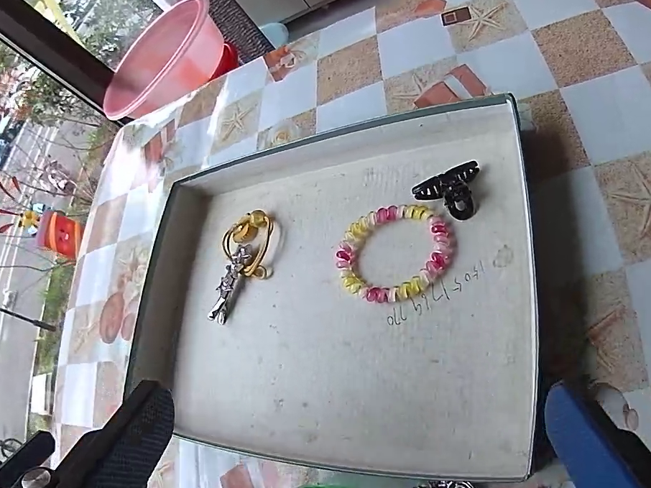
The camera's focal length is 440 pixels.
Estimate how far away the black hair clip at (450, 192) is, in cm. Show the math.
Physical size ≈ 3.1 cm
Endpoints: (442, 173), (463, 220)
Size in pixels = √((463 - 442)² + (220 - 173)²) = 51 px
Depth = focal length × physical size / size in pixels = 440 × 3.1 / 51 = 26.7 cm
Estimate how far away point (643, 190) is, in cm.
21.4
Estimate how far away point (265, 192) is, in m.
0.352
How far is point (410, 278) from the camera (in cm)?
26.1
